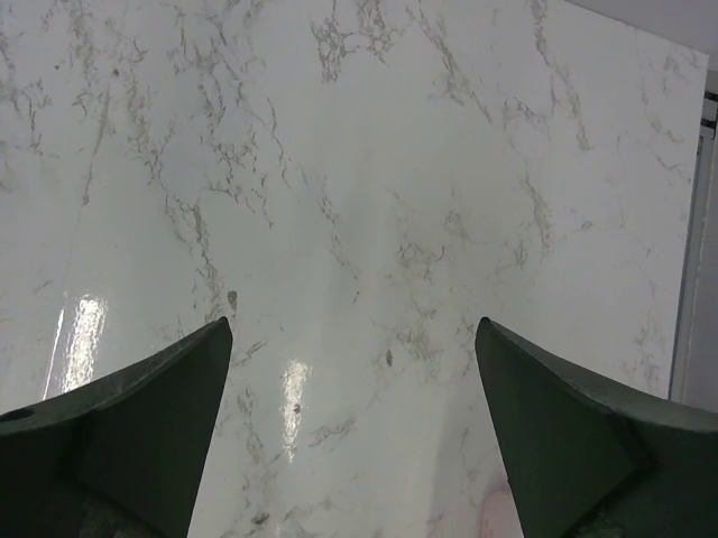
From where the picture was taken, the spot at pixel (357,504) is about 0.338 m away.
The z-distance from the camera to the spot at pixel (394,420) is 0.347 m.
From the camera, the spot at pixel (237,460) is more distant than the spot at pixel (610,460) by 0.248 m.
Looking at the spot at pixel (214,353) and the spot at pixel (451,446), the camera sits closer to the spot at pixel (214,353).
